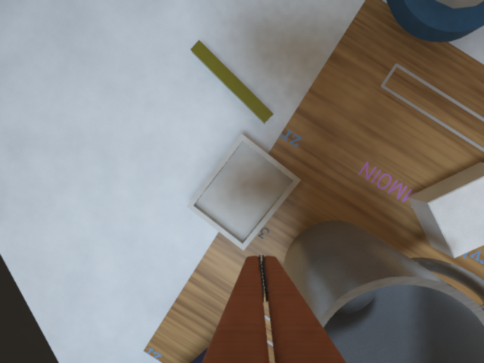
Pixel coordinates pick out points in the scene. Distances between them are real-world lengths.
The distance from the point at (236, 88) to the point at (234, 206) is 101 mm.
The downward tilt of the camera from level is 83 degrees.
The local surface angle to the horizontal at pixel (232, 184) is 0 degrees.
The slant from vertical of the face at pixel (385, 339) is 1 degree.
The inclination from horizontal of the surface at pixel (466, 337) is 90 degrees.
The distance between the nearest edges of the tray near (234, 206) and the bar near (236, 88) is 19 mm.
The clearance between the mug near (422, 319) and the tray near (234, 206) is 31 mm.
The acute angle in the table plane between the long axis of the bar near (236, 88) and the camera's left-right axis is 44 degrees.
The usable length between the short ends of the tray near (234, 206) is 70 mm.
